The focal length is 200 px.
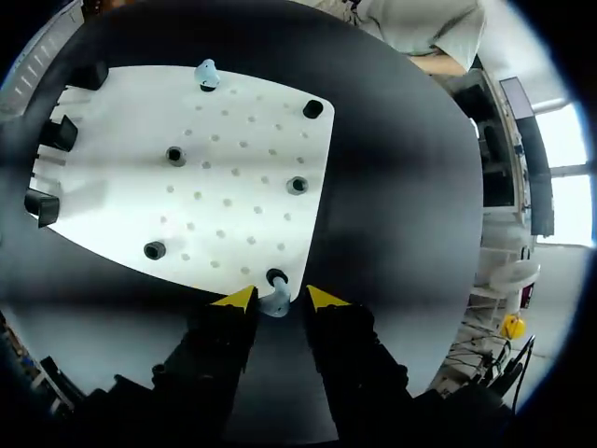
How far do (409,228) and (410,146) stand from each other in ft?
0.296

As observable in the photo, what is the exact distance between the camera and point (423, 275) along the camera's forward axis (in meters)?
0.180

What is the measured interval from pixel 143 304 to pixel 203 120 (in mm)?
140

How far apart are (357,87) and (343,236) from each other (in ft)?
0.490

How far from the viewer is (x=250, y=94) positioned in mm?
124

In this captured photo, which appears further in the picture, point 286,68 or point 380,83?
point 380,83

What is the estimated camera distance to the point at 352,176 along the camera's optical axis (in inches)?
5.97

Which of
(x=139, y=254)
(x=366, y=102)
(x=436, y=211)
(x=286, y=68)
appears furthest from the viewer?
(x=436, y=211)

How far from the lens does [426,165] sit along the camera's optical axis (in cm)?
18.3

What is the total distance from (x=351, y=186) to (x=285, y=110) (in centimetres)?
7.8

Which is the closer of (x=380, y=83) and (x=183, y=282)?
(x=183, y=282)

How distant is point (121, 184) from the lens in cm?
9.9

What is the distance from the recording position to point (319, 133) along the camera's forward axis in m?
0.138

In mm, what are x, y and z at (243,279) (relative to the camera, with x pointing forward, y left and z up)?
(123, 29, -40)

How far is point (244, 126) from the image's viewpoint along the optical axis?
12.3 centimetres

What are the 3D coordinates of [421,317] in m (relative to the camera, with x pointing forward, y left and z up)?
(0.184, -0.168, -0.126)

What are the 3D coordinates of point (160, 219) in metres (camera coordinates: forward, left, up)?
(0.108, 0.082, -0.001)

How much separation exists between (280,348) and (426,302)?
0.187 metres

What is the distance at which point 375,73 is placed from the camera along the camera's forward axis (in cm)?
16.8

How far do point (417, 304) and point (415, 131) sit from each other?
0.204 metres

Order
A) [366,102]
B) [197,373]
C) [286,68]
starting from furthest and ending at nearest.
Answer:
[366,102], [286,68], [197,373]

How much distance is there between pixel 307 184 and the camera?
12.4cm

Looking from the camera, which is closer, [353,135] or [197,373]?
[197,373]
